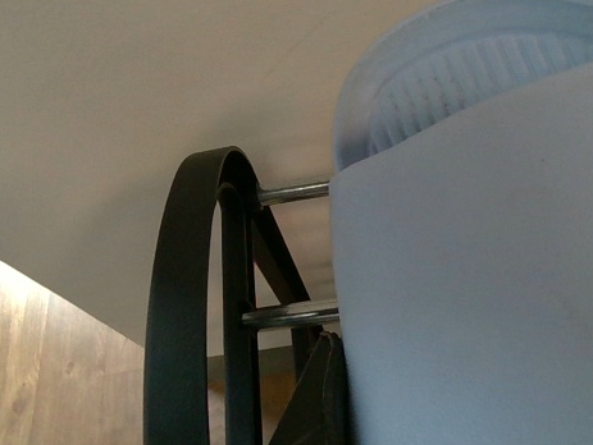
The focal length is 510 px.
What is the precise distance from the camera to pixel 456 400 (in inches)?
2.62

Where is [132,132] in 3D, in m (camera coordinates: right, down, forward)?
(-0.079, -0.043, 0.249)

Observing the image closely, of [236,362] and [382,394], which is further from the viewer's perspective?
[236,362]

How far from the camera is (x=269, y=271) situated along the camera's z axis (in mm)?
263

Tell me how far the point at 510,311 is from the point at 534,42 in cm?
9.1

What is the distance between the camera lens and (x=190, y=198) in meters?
0.15

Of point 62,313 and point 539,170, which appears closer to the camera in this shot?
point 539,170

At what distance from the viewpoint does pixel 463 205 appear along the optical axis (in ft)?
0.28

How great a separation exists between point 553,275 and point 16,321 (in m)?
0.90

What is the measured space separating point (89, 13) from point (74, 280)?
0.23 meters

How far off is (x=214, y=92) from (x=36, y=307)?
2.393 ft

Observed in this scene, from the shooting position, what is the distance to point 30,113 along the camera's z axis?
0.23m

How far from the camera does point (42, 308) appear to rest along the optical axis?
2.682ft

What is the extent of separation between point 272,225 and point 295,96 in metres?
0.06

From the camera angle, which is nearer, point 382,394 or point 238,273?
point 382,394

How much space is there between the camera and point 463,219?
8.3 centimetres

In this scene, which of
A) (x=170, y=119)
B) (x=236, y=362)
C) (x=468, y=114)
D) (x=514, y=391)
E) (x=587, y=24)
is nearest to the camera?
(x=514, y=391)

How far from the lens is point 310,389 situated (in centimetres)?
7.7

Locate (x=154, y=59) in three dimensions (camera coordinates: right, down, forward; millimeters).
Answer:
(-59, -67, 214)

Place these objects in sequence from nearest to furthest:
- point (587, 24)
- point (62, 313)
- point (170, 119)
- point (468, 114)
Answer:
1. point (468, 114)
2. point (587, 24)
3. point (170, 119)
4. point (62, 313)

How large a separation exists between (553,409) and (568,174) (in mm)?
37

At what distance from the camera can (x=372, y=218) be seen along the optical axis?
0.313 ft

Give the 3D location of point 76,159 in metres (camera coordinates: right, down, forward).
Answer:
(-0.112, -0.032, 0.262)
